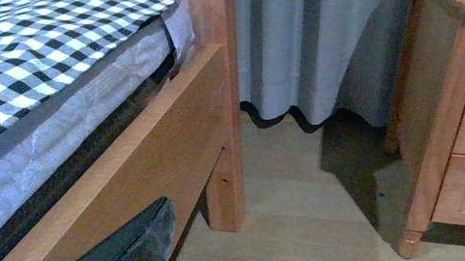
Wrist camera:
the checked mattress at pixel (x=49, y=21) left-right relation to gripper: left
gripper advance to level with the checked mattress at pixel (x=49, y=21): 0.242 metres
